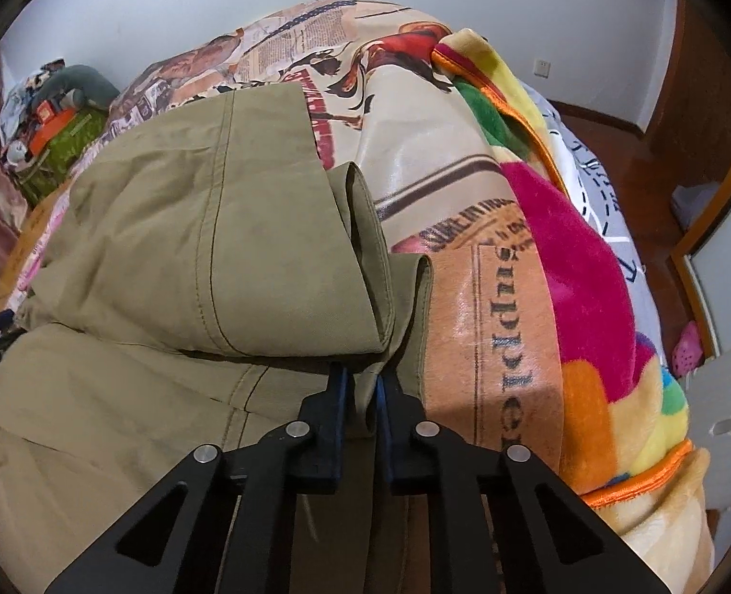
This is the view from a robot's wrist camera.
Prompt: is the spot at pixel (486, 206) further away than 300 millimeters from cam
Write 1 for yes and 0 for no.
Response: 0

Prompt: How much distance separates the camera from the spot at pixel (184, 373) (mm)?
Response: 117

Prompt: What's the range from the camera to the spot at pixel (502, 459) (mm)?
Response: 65

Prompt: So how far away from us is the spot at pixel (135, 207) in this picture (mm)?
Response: 121

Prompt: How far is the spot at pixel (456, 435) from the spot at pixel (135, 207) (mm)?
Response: 182

